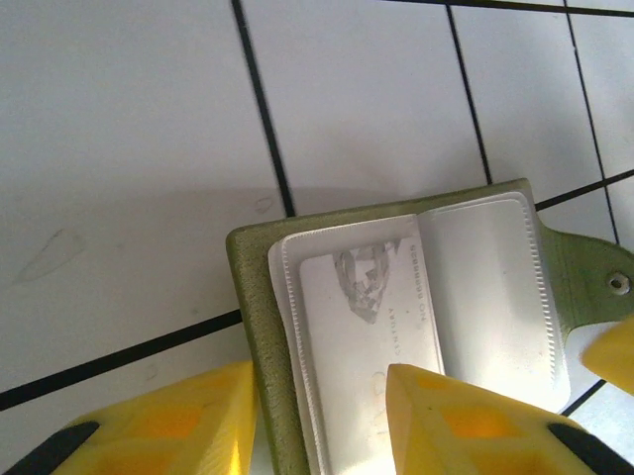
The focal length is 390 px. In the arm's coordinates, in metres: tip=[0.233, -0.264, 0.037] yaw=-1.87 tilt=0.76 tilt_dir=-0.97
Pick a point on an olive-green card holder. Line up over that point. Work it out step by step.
Olive-green card holder: pixel (260, 328)
Going straight down, the gripper lands at: (302, 374)
Gap right in the picture ≈ -0.011 m
Gap up in the picture ≈ 0.012 m
Picture right, in the arm's axes = (cos(yaw), sin(yaw)) = (cos(-1.87), sin(-1.87)) = (-0.295, -0.956)
Picture up, in the arm's axes = (-sin(yaw), cos(yaw)) = (0.956, -0.295)
Move = gap right · picture right + gap up · picture up = -0.011 · (-0.295, -0.956) + 0.012 · (0.956, -0.295) = (0.015, 0.007) m
Target = tip + move = (0.233, -0.264) + (0.015, 0.007) = (0.248, -0.257) m
Length of the move = √(0.015² + 0.007²) = 0.017 m
Lined up before moving (within 0.02 m)? 0.017 < 0.02, so yes
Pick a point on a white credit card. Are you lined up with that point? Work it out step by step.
White credit card: pixel (371, 317)
Going straight down, the gripper lands at: (302, 374)
Gap right in the picture ≈ 0.025 m
Gap up in the picture ≈ 0.013 m
Picture right, in the arm's axes = (cos(yaw), sin(yaw)) = (cos(-1.87), sin(-1.87)) = (-0.295, -0.956)
Picture up, in the arm's axes = (-sin(yaw), cos(yaw)) = (0.956, -0.295)
Move = gap right · picture right + gap up · picture up = 0.025 · (-0.295, -0.956) + 0.013 · (0.956, -0.295) = (0.005, -0.028) m
Target = tip + move = (0.233, -0.264) + (0.005, -0.028) = (0.238, -0.292) m
Length of the move = √(0.005² + (-0.028)²) = 0.028 m
Lined up (within 0.02 m)? 0.028 ≥ 0.02, so no
